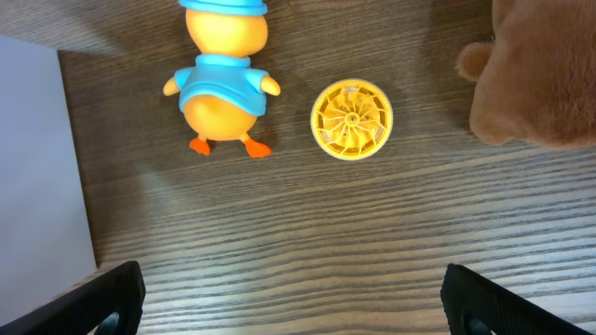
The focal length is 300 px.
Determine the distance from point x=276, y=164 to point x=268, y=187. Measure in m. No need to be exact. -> 0.02 metres.
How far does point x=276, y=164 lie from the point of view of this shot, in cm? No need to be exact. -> 23 centimetres.
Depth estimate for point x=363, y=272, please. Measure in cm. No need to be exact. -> 23 centimetres.
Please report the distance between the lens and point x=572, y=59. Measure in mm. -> 133 millimetres.
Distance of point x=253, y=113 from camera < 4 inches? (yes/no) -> No.
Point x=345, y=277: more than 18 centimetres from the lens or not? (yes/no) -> Yes.
